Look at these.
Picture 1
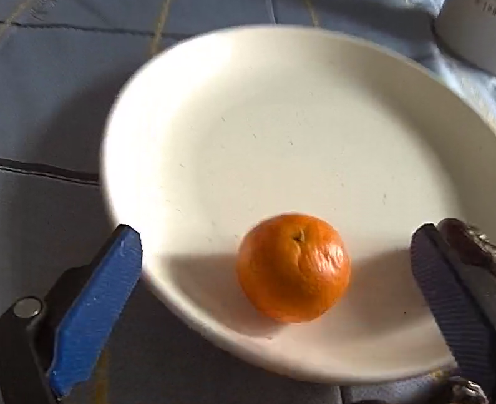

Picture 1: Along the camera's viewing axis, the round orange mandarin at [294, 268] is 13.9 cm out.
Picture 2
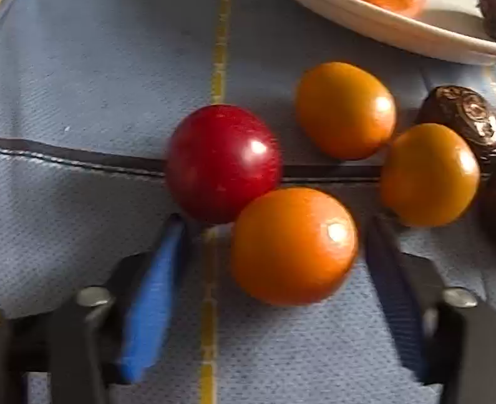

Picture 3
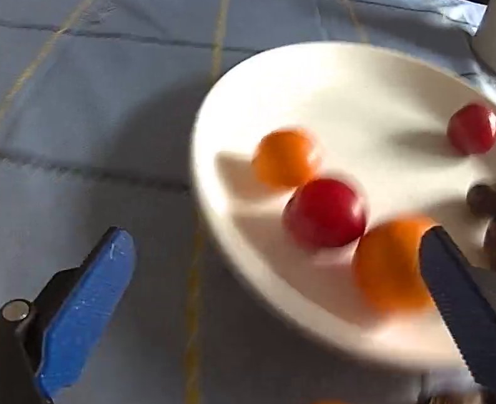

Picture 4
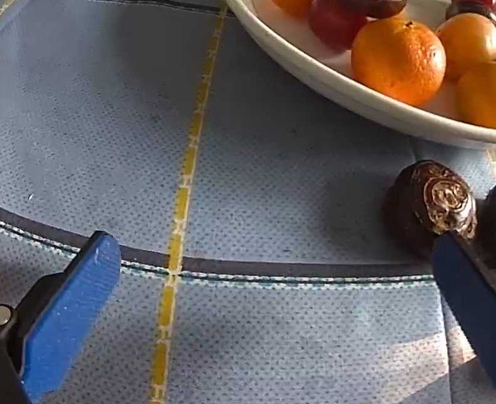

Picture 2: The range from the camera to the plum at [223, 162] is 11.2 cm.
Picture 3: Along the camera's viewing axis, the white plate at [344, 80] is 28.3 cm out.
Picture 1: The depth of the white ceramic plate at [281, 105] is 25.7 cm.
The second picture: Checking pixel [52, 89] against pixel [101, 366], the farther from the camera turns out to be pixel [52, 89].
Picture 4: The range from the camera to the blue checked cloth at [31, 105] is 16.5 cm.
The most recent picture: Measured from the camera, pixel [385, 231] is 15.1 cm away.
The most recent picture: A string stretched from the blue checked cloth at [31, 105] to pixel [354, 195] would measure 16.0 cm.
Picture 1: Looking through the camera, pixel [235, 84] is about 25.5 cm away.
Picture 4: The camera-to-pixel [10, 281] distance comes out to 12.3 cm.
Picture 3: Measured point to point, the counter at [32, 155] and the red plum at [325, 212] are 18.2 cm apart.
